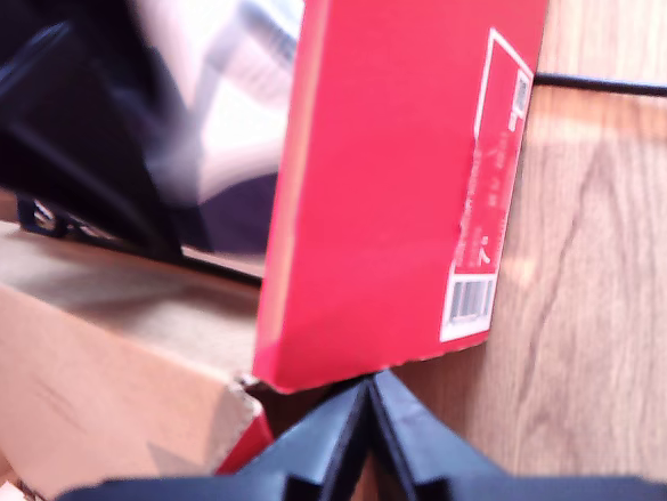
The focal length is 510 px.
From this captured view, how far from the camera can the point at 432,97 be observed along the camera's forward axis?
0.384 ft

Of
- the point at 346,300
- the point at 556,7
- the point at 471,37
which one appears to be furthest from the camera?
the point at 556,7

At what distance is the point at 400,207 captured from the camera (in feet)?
0.38

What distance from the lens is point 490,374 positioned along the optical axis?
0.18m

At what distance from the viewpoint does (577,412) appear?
0.541ft

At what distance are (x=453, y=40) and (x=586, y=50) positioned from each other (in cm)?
7.9

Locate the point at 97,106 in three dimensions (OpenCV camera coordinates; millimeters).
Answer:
(-50, -30, 113)

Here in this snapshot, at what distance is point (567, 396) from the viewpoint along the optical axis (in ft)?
0.55

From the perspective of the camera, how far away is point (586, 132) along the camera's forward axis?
0.17m

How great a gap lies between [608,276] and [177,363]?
13.3cm

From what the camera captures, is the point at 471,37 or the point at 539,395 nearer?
the point at 471,37

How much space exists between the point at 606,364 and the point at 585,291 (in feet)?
0.08

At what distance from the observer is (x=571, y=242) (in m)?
0.17

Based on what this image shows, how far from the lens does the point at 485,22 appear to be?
13.3 cm

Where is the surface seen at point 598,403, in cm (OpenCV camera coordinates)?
(8.5, 4.9, 16.1)

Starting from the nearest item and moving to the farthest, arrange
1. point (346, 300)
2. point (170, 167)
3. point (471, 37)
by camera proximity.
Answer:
point (346, 300), point (471, 37), point (170, 167)

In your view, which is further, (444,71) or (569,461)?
(569,461)

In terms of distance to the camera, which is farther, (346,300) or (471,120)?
(471,120)

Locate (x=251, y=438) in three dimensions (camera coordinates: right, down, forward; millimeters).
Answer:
(-15, 35, 96)

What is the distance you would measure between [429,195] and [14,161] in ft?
0.33

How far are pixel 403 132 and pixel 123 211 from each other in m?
0.08

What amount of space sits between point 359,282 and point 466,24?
0.225 feet

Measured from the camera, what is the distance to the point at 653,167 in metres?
0.16
